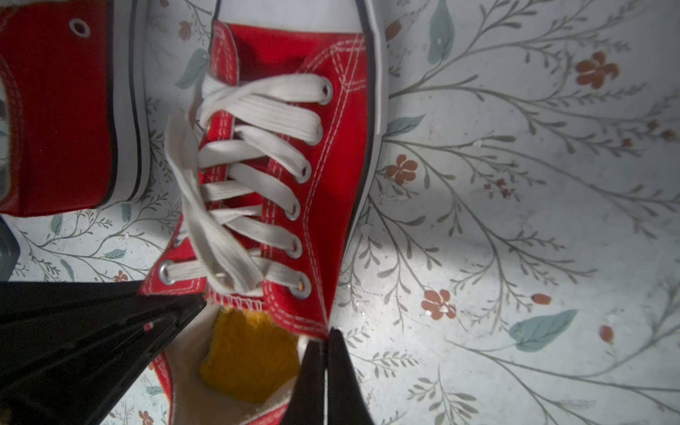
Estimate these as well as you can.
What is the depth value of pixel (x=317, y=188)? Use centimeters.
11.1 cm
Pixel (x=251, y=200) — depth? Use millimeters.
101 mm
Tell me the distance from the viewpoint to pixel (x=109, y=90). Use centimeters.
15.0 cm
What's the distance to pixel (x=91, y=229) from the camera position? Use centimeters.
21.2 cm
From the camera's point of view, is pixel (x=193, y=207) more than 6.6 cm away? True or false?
True
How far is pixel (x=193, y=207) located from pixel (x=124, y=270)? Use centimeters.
17.9 cm
